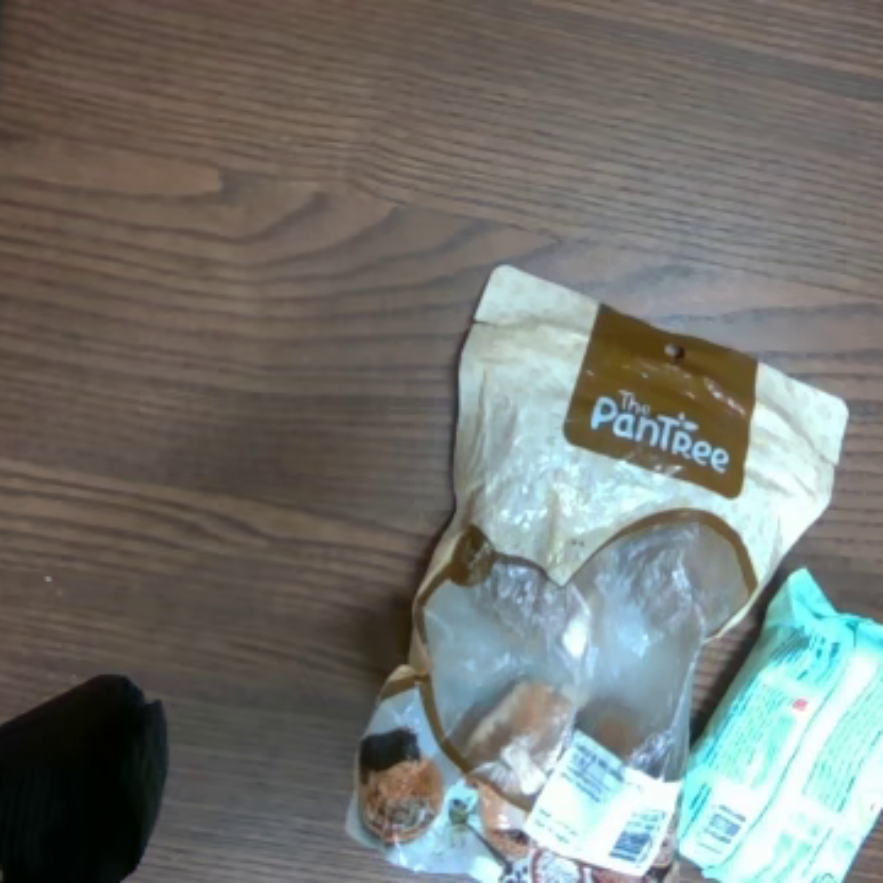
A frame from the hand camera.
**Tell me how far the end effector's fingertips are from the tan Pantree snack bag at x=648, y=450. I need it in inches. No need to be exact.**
8 in

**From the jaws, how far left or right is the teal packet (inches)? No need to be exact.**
right by 4 in

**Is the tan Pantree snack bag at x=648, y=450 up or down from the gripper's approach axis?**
down

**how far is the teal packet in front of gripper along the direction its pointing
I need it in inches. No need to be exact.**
6 in

